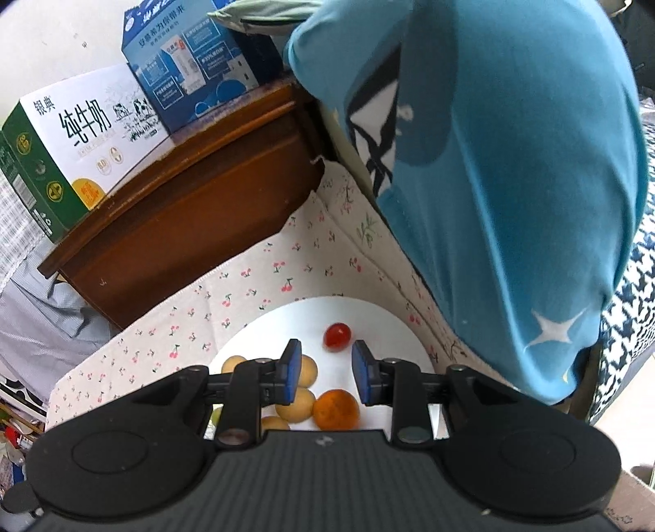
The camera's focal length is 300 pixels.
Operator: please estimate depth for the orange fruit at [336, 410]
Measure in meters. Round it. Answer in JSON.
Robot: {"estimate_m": 0.17}
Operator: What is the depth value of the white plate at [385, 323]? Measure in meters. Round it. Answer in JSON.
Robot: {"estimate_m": 0.22}
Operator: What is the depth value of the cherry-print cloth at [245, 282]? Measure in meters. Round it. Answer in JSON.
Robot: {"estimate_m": 0.34}
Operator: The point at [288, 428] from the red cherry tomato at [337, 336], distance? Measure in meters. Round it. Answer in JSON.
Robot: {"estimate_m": 0.08}
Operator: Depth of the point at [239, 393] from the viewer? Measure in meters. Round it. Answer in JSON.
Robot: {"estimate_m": 0.07}
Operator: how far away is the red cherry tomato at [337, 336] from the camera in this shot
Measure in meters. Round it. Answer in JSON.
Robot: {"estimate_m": 0.23}
